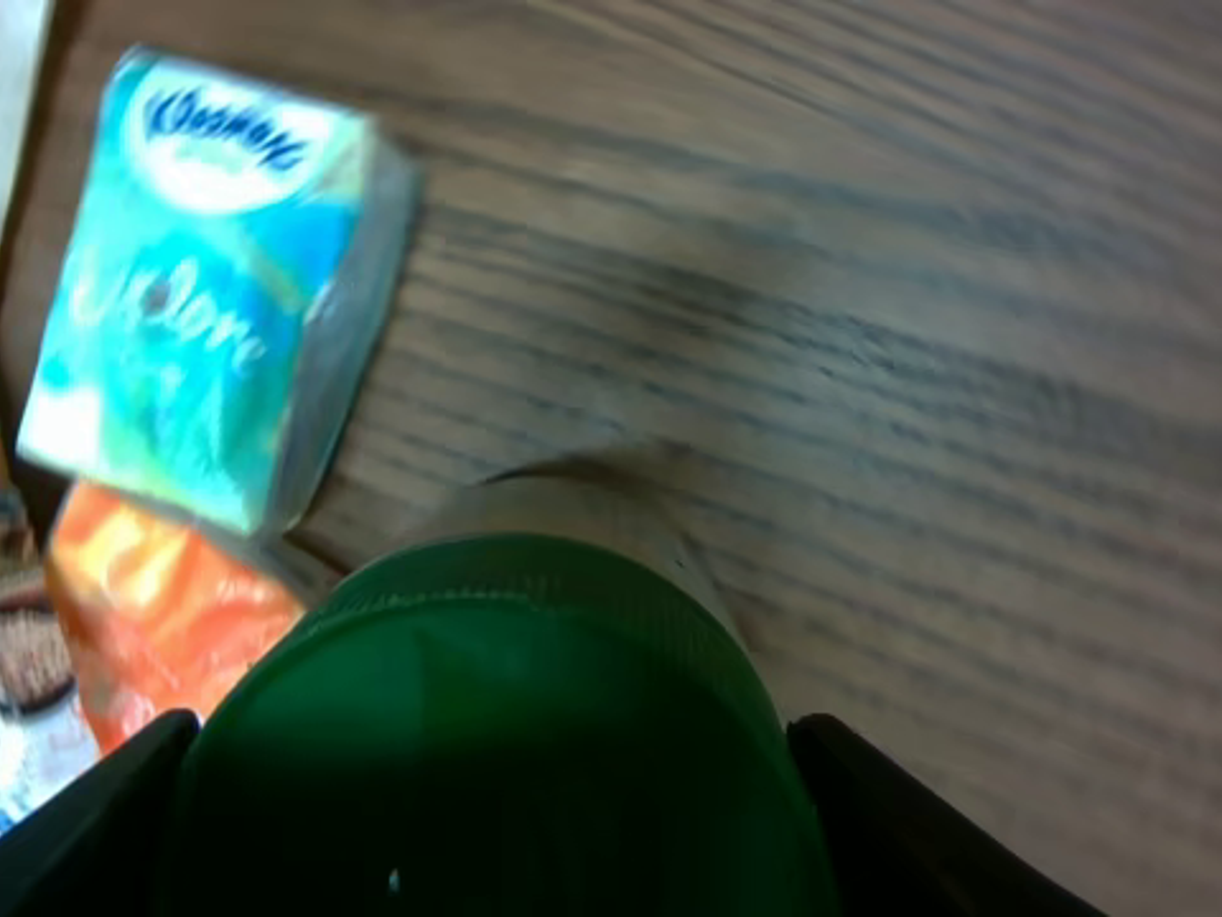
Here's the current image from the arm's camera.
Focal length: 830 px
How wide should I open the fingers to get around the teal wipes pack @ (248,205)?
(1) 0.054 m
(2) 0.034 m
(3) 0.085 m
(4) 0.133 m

1

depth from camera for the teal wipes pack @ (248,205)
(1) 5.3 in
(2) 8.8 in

1

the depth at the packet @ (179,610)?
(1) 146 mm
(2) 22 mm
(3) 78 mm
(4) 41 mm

1

